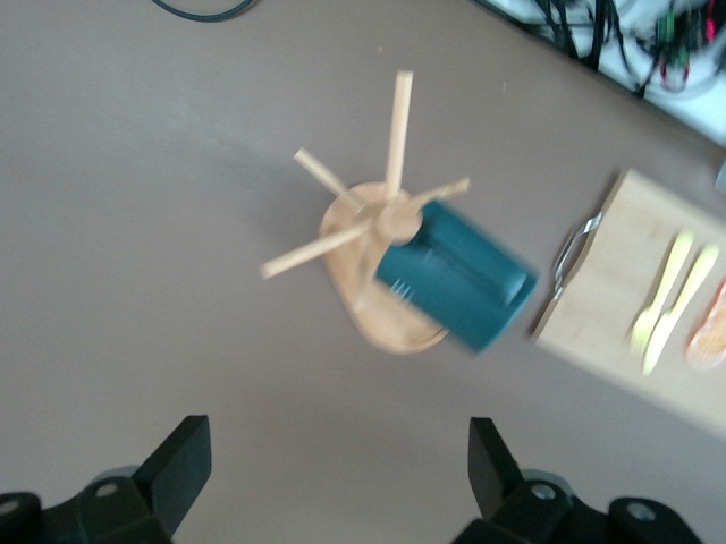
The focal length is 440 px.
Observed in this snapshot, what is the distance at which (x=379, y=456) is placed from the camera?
584 millimetres

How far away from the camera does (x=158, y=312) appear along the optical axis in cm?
53.2

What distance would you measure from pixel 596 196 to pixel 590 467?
1.234 feet

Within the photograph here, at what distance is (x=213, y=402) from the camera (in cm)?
55.4

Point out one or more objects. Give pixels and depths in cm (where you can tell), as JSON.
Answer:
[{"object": "wooden peg rack", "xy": [381, 244]}, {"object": "cup", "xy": [454, 290], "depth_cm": 29.6}]

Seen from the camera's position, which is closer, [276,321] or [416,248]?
[416,248]

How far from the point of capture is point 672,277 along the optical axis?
1.835ft

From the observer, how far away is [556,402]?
59.5cm

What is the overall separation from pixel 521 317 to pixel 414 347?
14.6 cm

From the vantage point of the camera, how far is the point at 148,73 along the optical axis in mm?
492

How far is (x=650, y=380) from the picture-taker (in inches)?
23.06

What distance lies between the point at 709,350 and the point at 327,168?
1.826 feet

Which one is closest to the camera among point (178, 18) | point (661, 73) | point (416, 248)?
point (416, 248)

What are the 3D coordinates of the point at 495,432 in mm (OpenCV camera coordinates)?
(41, 49, 139)

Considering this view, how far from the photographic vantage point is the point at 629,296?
0.564m

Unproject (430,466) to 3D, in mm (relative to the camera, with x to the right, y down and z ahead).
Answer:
(86, 256, 592)

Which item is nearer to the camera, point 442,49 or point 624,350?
point 442,49

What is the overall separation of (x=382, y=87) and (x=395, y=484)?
510mm
